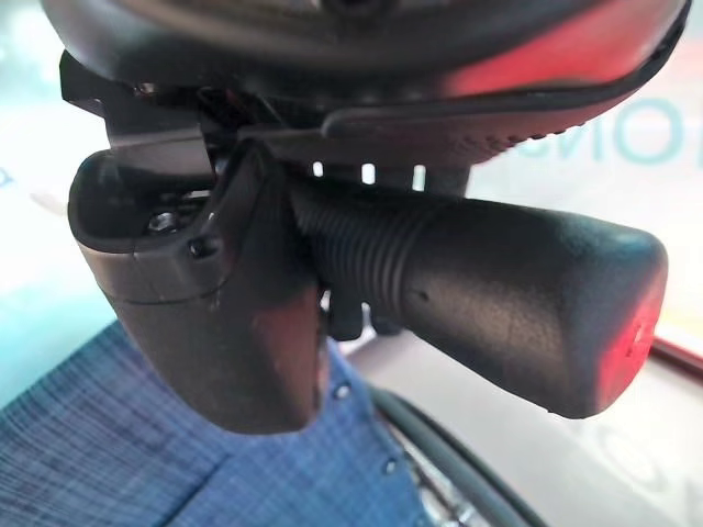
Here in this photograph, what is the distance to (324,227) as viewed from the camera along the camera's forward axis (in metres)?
0.086

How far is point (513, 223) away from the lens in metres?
0.065

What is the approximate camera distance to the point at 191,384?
0.071 meters

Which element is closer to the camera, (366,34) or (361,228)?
(366,34)

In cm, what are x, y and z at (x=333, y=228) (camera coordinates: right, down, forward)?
(-0.4, -1.1, 8.4)

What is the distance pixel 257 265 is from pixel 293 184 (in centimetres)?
3.9

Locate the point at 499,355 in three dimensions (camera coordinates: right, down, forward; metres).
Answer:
(0.028, 0.015, 0.062)

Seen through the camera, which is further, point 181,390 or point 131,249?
point 181,390

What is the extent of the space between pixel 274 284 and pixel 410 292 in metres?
0.029

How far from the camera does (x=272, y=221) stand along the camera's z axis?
0.069 m

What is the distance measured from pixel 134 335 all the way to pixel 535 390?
7.7 centimetres

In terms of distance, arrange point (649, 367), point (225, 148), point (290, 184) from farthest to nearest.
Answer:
point (649, 367)
point (290, 184)
point (225, 148)

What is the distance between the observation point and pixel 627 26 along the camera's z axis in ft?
0.139

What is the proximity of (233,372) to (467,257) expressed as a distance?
54mm

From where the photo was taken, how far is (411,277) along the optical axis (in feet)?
0.231

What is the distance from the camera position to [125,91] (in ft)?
0.174

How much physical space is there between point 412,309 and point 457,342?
1.1 cm

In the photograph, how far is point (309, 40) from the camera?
0.042m

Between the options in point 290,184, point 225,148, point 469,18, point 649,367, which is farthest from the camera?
point 649,367

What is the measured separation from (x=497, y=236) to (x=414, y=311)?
0.074 ft

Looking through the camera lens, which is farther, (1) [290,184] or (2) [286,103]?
(1) [290,184]

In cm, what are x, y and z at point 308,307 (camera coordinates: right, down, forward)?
(-1.1, 0.9, 8.4)

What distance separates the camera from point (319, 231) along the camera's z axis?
8.6cm
